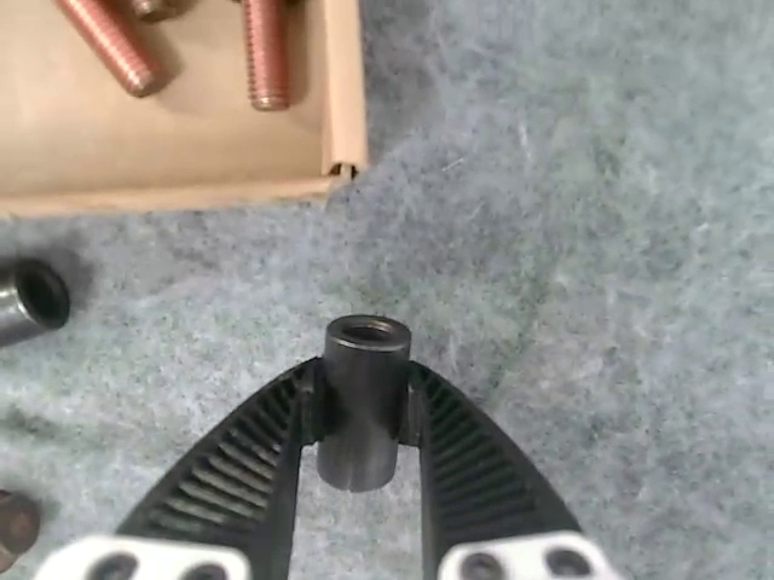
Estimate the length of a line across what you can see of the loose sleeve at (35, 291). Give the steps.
Real span ≈ 1.9 cm
Opposite edges: (35, 259), (35, 336)
Span in the image = 336 - 259 = 77 px
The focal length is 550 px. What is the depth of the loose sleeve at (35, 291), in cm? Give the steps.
Distance = focal length · real span / span in the image = 550 · 1.9 / 77 = 13.6 cm
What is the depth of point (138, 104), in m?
0.130
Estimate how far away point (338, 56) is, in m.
0.093
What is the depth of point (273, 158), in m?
0.132
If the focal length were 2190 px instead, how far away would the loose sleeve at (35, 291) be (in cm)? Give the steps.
Distance = focal length · real span / span in the image = 2190 · 1.9 / 77 = 54.0 cm
